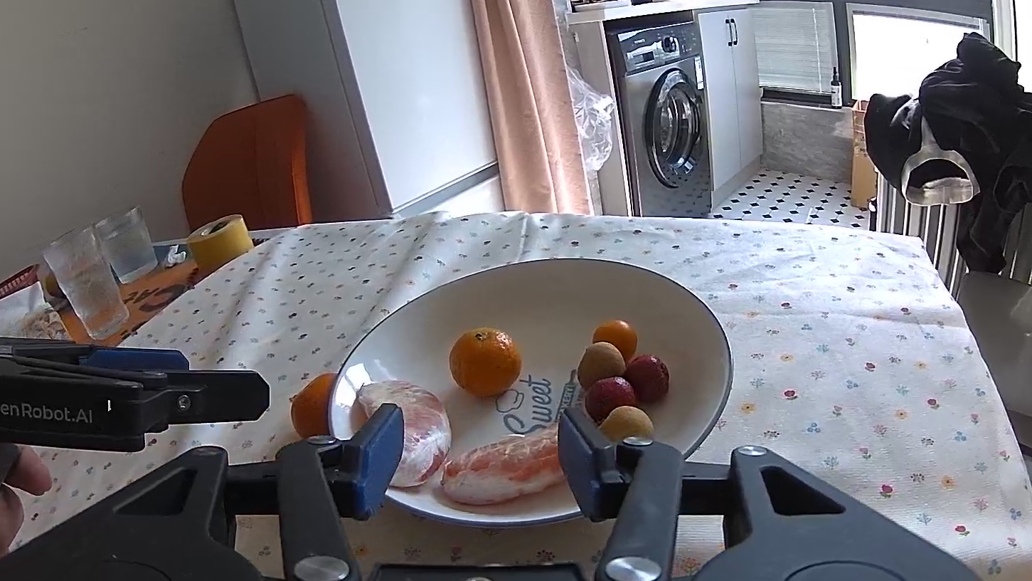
(1) Slicing the image top to bottom at a point between the yellow tape roll and the small orange fruit at (484, 360), would the small orange fruit at (484, 360) be in the right or left half?
Solution: Right.
(2) To get the yellow tape roll out of the picture by the longest sideways route, do I slide it right or left?
Solution: Right.
